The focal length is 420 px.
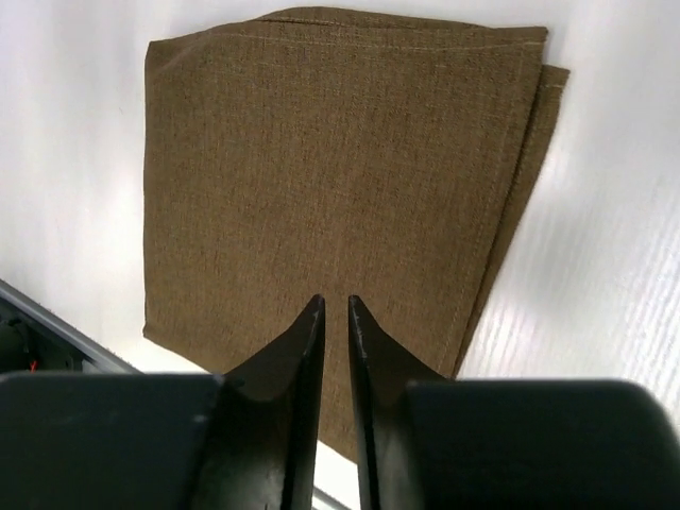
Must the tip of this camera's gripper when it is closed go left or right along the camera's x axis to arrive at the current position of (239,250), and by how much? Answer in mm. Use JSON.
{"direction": "left", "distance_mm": 64}

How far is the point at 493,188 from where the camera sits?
192 mm

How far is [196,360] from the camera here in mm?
324

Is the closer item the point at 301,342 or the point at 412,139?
the point at 301,342

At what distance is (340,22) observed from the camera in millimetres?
213

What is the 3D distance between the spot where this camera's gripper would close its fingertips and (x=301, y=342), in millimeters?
51

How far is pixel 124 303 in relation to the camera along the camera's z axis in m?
0.365

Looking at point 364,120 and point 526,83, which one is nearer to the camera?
point 526,83

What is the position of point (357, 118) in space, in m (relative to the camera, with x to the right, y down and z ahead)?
(0.009, -0.072, 0.220)

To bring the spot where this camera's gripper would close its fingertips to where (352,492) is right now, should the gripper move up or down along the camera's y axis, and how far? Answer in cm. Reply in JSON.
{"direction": "down", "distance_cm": 13.9}

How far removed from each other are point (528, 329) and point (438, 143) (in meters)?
0.100

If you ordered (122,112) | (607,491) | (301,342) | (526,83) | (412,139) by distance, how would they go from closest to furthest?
(607,491) < (301,342) < (526,83) < (412,139) < (122,112)

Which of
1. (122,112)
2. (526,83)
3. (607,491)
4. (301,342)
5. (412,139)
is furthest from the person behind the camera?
(122,112)

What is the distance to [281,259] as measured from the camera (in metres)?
0.260

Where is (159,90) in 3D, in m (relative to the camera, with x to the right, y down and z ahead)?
(-0.126, -0.114, 0.288)

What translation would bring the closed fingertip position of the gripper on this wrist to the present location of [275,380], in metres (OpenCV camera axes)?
(-0.009, 0.005, -0.074)

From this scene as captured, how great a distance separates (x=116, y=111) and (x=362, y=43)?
0.730 feet

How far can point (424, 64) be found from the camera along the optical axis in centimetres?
19.7

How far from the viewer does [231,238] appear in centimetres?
27.8

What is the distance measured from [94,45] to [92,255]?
0.578ft

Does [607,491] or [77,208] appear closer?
[607,491]

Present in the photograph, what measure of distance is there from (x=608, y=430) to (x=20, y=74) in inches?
19.98

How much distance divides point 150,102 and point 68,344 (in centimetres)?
27.3

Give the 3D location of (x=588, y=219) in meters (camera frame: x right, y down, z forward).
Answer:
(0.107, -0.015, 0.180)

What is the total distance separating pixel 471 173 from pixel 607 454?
0.179 metres

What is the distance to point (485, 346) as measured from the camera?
214 millimetres

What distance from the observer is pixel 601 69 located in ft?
0.552
